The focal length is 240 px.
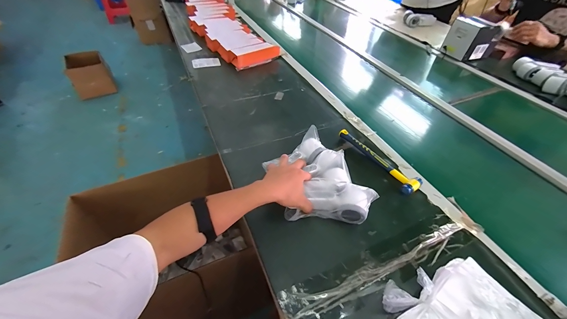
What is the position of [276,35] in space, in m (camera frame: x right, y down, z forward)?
(-0.050, -0.830, 1.603)

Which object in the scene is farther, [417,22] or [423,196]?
[417,22]

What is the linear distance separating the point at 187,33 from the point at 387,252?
1.236 metres

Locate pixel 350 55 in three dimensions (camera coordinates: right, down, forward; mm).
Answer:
(582, -902, 2076)

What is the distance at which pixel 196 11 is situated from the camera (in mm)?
1299

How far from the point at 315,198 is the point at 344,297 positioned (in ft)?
0.602

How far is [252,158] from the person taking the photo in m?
0.673

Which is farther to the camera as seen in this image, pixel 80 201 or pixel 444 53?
pixel 444 53

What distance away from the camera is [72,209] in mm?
690

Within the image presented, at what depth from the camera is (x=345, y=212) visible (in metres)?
0.486

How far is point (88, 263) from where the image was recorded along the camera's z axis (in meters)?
0.264

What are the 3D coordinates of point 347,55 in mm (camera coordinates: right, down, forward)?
(560, -915, 2099)

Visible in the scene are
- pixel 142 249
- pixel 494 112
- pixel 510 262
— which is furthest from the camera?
pixel 494 112

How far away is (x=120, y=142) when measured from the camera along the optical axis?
171.2cm

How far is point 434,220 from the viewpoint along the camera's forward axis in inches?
20.23

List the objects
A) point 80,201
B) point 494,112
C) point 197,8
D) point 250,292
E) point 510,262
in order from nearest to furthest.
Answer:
point 510,262 < point 80,201 < point 250,292 < point 197,8 < point 494,112

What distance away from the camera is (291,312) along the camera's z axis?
0.391m

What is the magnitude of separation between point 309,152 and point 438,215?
12.42 inches

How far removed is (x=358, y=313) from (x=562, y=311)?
1.107 ft

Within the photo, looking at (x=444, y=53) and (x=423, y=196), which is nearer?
(x=423, y=196)

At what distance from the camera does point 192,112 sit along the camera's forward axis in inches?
80.94

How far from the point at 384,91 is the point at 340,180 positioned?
1.797 meters

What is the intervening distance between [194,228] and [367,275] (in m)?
0.315
